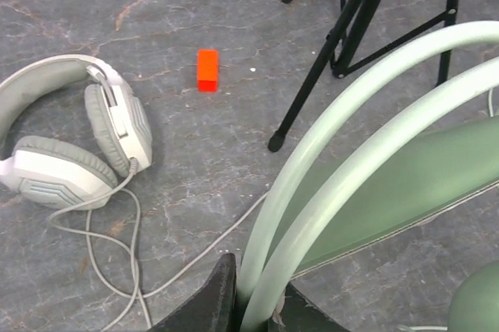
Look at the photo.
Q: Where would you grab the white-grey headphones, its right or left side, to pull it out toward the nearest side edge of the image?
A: left
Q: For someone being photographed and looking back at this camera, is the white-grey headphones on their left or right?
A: right
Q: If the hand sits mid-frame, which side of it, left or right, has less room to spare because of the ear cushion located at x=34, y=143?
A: left
